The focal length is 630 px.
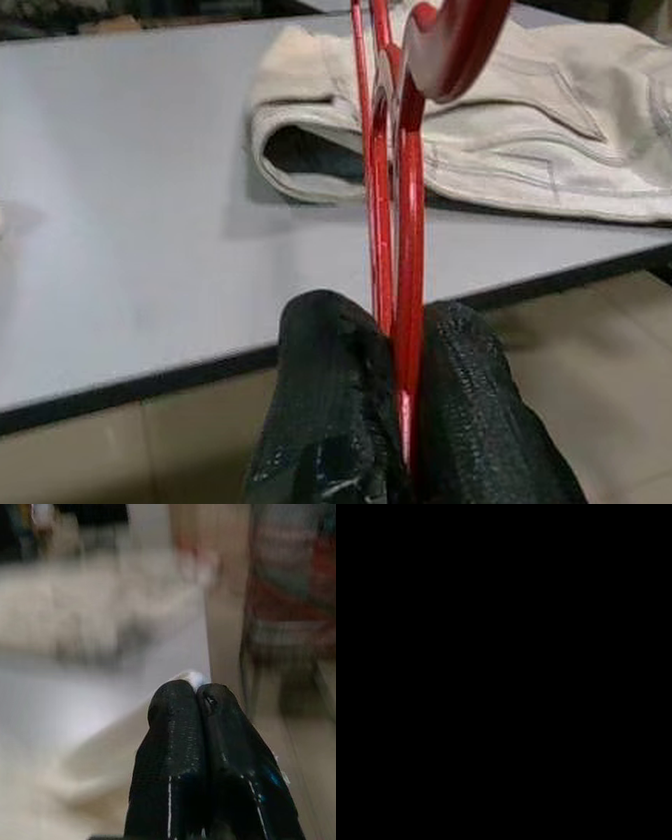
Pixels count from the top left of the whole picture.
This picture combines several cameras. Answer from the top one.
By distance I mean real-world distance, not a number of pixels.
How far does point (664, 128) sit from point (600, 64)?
0.421ft

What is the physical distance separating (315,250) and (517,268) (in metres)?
0.112

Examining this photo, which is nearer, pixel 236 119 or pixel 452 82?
pixel 452 82

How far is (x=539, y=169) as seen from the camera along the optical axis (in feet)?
1.360

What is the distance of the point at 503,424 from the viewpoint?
2.50 inches

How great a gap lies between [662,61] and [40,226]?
1.665 feet

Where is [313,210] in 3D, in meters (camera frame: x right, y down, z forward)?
(-0.014, -0.026, 0.394)

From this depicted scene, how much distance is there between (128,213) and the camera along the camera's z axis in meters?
0.393

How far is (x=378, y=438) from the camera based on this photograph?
60 mm

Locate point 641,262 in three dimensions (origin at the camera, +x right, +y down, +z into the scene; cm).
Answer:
(17.7, 0.7, 35.6)

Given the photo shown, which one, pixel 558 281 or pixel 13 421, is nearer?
pixel 13 421

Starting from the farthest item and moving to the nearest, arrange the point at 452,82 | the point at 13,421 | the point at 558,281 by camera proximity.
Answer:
the point at 558,281 > the point at 13,421 > the point at 452,82

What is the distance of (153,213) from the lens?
0.392 meters

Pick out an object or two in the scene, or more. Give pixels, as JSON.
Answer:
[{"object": "red hanger", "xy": [385, 135]}]

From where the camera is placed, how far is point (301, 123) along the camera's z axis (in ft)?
1.245

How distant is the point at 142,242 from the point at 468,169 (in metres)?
0.210

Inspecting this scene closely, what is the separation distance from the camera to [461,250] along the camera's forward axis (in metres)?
0.352

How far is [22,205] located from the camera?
40.0 centimetres
